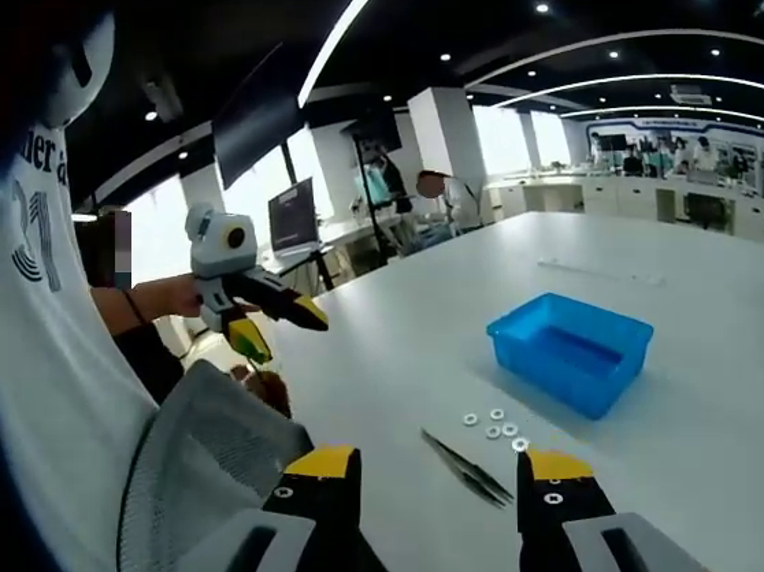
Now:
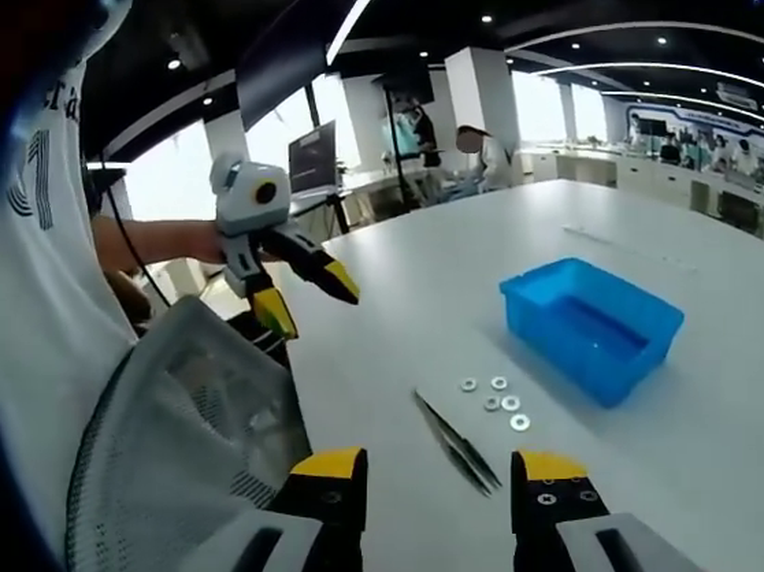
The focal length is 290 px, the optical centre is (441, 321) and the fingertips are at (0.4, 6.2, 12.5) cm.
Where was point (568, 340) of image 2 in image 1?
[552, 366]
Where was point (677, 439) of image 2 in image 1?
[663, 436]
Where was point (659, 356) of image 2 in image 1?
[635, 368]
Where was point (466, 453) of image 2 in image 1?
[478, 476]
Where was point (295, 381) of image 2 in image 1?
[308, 433]
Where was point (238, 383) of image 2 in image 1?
[258, 442]
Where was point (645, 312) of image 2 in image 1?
[617, 331]
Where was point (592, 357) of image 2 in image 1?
[575, 379]
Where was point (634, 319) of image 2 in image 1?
[608, 339]
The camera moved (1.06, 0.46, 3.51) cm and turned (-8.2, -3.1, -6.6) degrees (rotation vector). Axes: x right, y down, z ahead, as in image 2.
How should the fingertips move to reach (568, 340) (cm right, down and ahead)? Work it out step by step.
Match in image 1: (552, 366)
Lens distortion: small
Corrected for the turn = (552, 366) rotated by (8.2, 3.1, 6.6) degrees = (565, 338)
Parallax in x = 565 - 568 = -3 px, too small to triangulate
Depth by eye ≈ 22.9 cm
Right of the camera ≈ 10.8 cm
Down from the camera ≈ 1.6 cm
From the fingertips = (right, down, depth) - fingertips = (10.8, 1.6, 22.9) - (0.4, 6.2, 12.5) = (10.4, -4.6, 10.4) cm
If I closed now, would that point be between the fingertips? no
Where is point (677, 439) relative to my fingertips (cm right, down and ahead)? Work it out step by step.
Match in image 1: (663, 436)
Lens distortion: too large to triangulate
Depth by eye ≈ 16.2 cm
Right of the camera ≈ 19.1 cm
Down from the camera ≈ 9.7 cm
From the fingertips = (right, down, depth) - fingertips = (19.1, 9.7, 16.2) - (0.4, 6.2, 12.5) = (18.7, 3.5, 3.7) cm
If I closed now, would that point be between the fingertips? no
